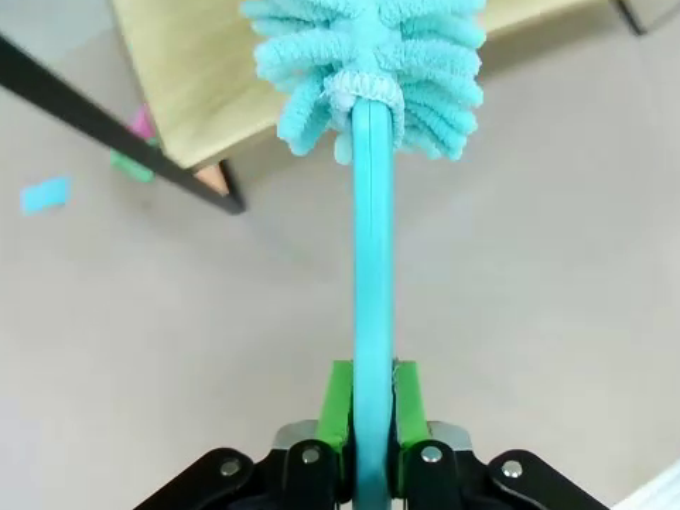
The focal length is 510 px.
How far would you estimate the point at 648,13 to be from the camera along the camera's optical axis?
40.3 cm

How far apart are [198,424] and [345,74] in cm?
35.0

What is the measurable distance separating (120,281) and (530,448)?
37.0 cm

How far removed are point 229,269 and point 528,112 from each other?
0.911ft

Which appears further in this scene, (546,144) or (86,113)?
(546,144)

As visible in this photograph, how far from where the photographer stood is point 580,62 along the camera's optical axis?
40.2cm

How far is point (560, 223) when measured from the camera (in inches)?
15.72

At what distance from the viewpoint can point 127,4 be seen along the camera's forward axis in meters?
0.24

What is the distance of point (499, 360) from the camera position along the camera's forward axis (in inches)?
15.62

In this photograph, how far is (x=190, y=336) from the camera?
0.40 m

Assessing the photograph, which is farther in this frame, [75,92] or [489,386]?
[489,386]

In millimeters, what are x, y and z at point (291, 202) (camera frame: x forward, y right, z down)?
(400, -38, -41)

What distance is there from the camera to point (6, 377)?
1.294 feet

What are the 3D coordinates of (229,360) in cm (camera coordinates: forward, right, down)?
(39.6, -8.8, 8.4)

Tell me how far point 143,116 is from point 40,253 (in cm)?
15.1

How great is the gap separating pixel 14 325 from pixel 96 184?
0.15 meters

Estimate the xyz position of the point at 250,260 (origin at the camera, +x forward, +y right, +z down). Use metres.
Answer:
(0.399, -0.070, 0.005)

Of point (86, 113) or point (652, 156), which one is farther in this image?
point (652, 156)

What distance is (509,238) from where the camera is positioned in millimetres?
399

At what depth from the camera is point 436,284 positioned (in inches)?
15.68

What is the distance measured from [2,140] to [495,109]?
0.45 metres
